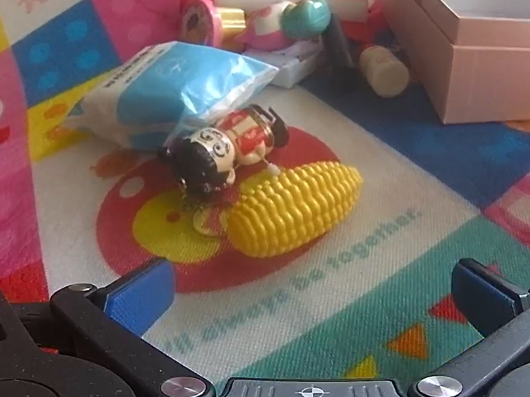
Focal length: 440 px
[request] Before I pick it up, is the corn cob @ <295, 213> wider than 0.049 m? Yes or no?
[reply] No
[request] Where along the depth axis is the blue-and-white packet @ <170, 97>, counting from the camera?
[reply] Approx. 0.217 m
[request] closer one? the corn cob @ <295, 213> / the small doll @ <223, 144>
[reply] The corn cob
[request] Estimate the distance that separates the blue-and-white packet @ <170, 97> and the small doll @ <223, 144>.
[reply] Approx. 0.039 m
